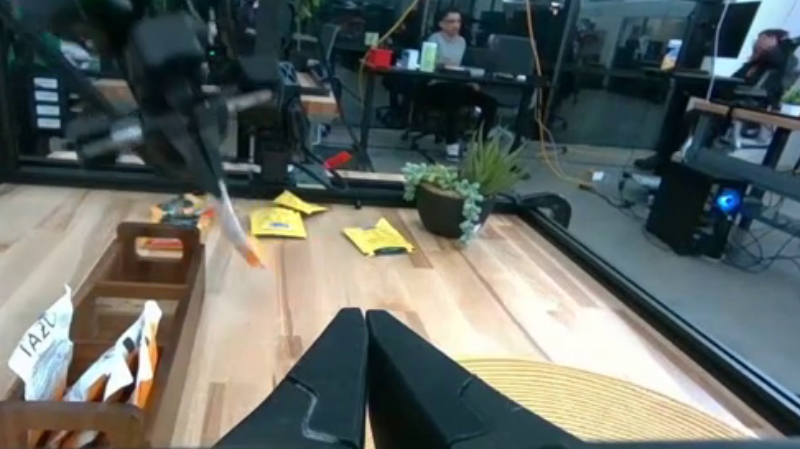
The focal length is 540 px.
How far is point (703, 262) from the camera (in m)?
3.104
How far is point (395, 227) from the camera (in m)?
0.687
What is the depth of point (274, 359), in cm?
41.0
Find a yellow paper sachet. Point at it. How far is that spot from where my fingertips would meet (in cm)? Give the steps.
Where the fingertips would meet: at (375, 340), depth: about 10.9 cm
Yellow paper sachet: at (277, 222), depth: about 65.5 cm
Ahead = object depth - fingertip depth = 65.5 - 10.9 = 54.6 cm
Right of the fingertips: about -6.6 cm
Down from the fingertips: about -5.0 cm
Distance = sqrt(ahead^2 + right^2 + down^2) = sqrt(54.6^2 + (-6.6)^2 + (-5.0)^2) = 55.2 cm
